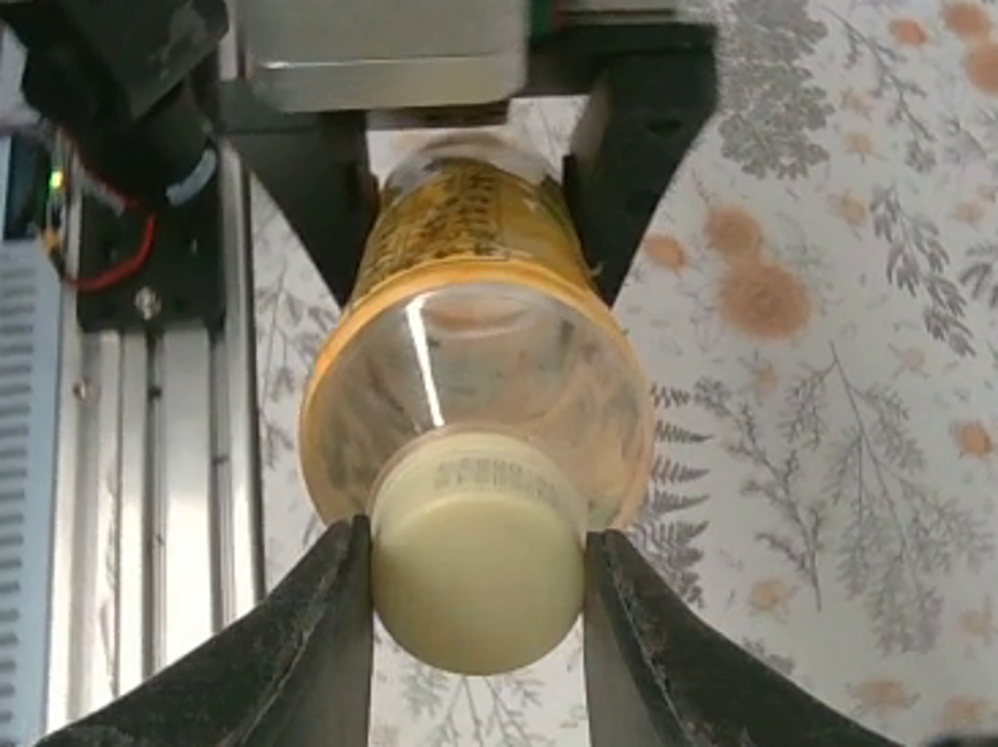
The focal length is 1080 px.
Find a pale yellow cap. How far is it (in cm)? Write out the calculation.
Position in the image: (475, 516)
Opposite edges: (372, 553), (582, 553)
Size in the image = 582 − 372 = 210 px
Physical size ≈ 2.8 cm
Depth = focal length × physical size ÷ size in the image = 1080 × 2.8 ÷ 210 = 14.4 cm
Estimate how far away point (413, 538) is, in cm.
14.2
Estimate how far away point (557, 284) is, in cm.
18.1
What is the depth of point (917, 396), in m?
0.521
